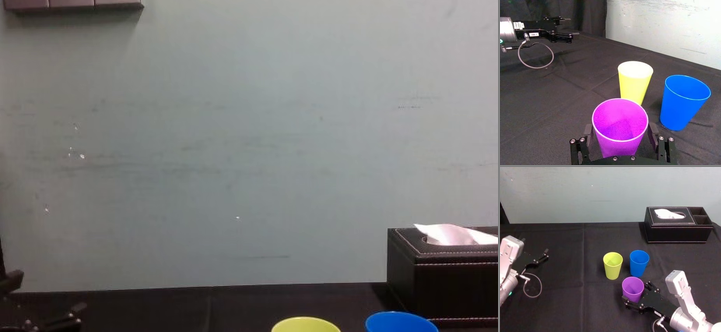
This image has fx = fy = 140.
The camera depth at the purple cup at (620, 127) is 20 cm.
In this photo, of the yellow-green cup at (634, 81) and the blue cup at (684, 101), the more distant one is the yellow-green cup.
The 3D distance between the blue cup at (684, 101) and the purple cup at (620, 127) comes to 10 cm.
The depth of the point at (610, 124) is 20 cm.
In camera coordinates, the point at (686, 41) has a depth of 68 cm.
The actual distance between the point at (625, 149) and the yellow-green cup at (634, 81) is close to 12 cm.
